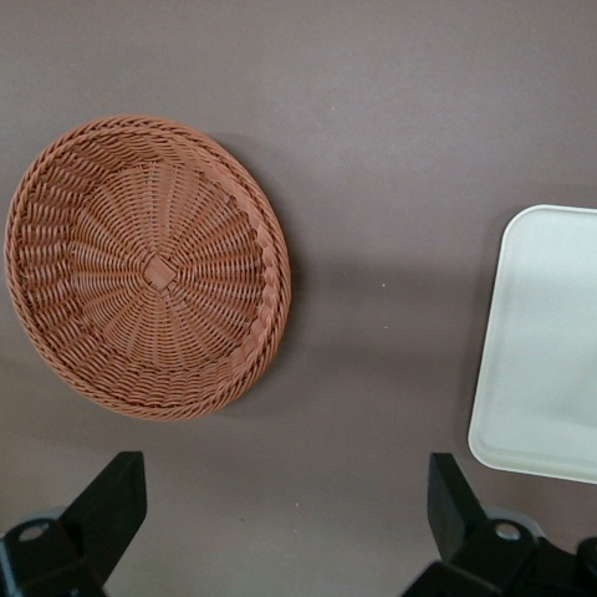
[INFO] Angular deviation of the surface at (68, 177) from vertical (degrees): 33 deg
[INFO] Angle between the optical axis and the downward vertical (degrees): 18 deg
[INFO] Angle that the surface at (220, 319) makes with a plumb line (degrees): 83 deg
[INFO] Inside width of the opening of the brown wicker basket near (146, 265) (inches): 11 inches
